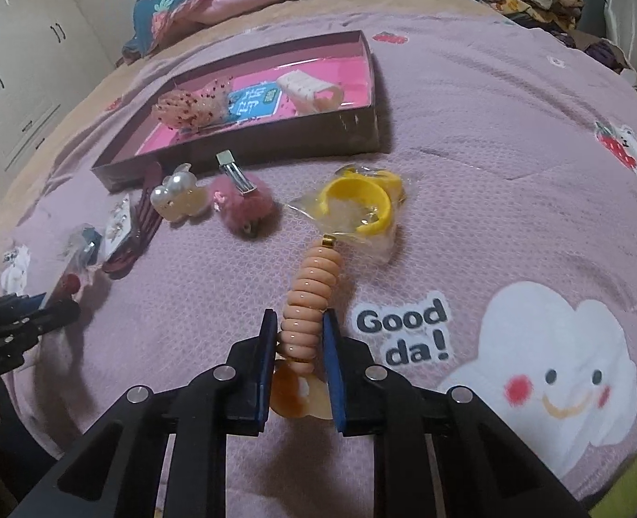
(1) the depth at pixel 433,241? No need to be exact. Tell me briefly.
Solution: The camera is 147 mm from pixel 433,241.
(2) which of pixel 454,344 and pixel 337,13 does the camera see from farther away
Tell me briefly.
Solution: Pixel 337,13 is farther.
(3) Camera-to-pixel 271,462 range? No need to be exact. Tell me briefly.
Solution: The depth is 109 mm.
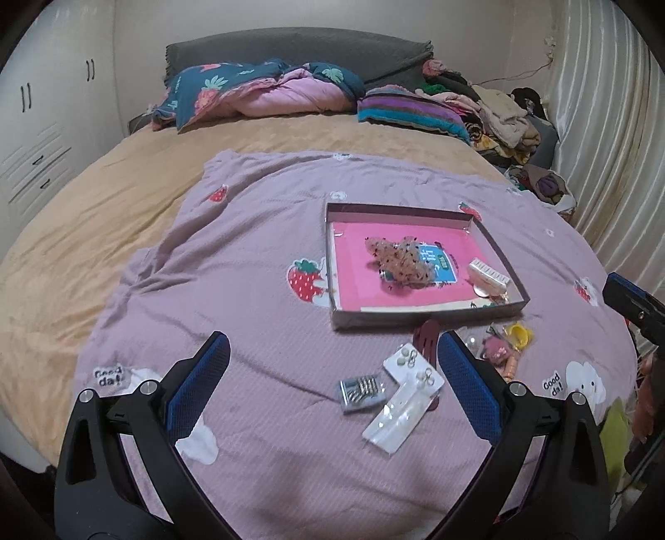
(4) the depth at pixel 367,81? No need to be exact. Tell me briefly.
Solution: The camera is 1595 mm from pixel 367,81.
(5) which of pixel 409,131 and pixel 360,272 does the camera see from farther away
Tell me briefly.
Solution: Pixel 409,131 is farther.
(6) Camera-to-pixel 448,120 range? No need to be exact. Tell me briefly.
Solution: The depth is 1060 mm.
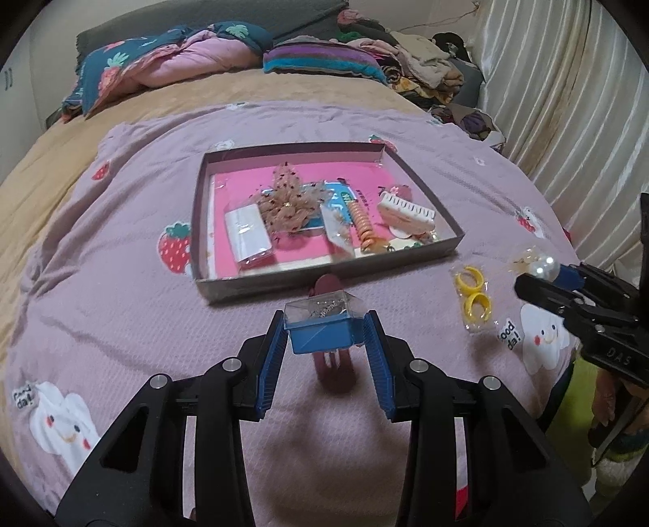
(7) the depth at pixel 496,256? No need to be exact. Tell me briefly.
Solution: The camera is 309 mm from pixel 496,256.
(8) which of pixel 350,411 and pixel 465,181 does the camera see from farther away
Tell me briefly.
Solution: Pixel 465,181 is farther.
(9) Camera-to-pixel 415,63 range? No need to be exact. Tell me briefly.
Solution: The depth is 1238 mm.
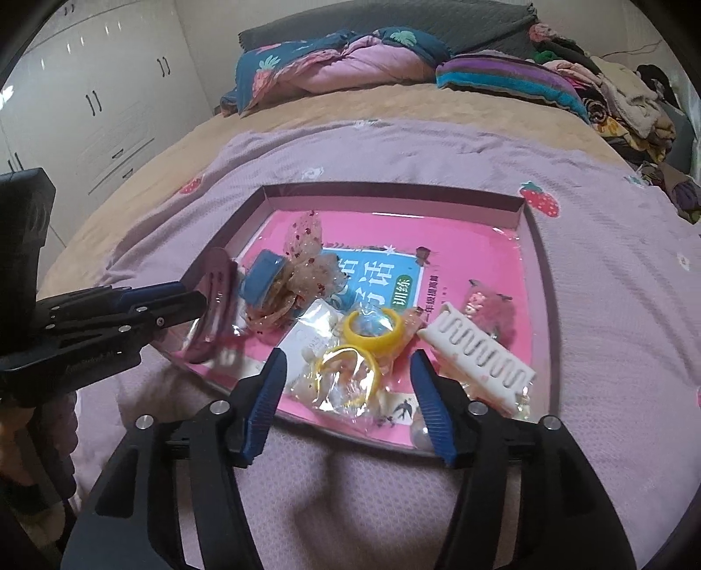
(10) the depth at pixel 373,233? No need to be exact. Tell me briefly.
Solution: The camera is 262 mm from pixel 373,233.
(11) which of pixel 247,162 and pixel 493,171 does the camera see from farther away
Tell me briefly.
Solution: Pixel 247,162 is farther.
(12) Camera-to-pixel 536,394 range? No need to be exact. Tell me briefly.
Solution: The depth is 129 mm.
